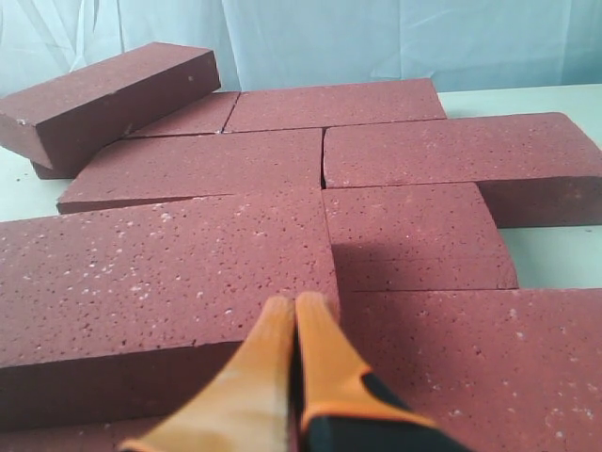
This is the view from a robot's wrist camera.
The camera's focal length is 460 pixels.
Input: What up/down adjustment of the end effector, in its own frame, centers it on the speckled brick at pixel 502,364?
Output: 90 mm down
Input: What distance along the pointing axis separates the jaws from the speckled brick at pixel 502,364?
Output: 97 mm
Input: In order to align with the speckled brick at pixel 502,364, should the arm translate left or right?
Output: right
